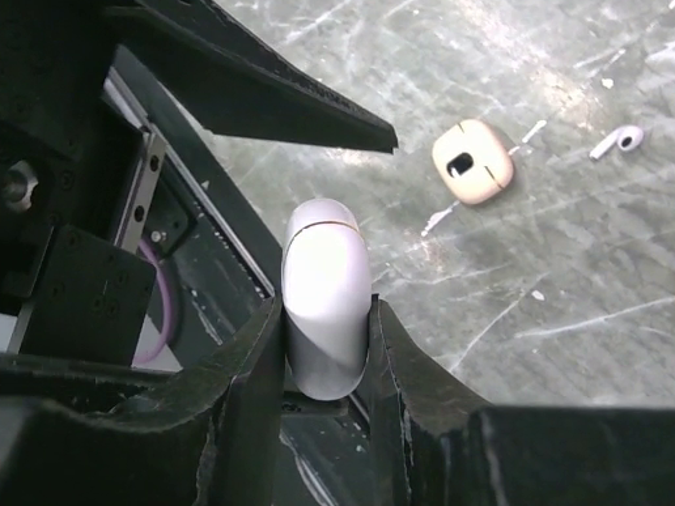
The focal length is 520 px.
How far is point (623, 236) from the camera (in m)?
0.322
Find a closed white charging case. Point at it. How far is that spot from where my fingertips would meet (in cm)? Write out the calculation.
Where the fingertips would meet: at (327, 310), depth ≈ 14.9 cm
Closed white charging case: at (326, 283), depth ≈ 12.5 cm
Forward = object depth - fingertip depth = 12.5 - 14.9 = -2.4 cm
Right of the fingertips ≈ 0.1 cm
Down from the fingertips ≈ -1.0 cm
Distance = √(forward² + right² + down²) = √((-2.4)² + 0.1² + (-1.0)²) = 2.6 cm
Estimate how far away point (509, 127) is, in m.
0.350
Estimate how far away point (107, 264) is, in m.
0.164
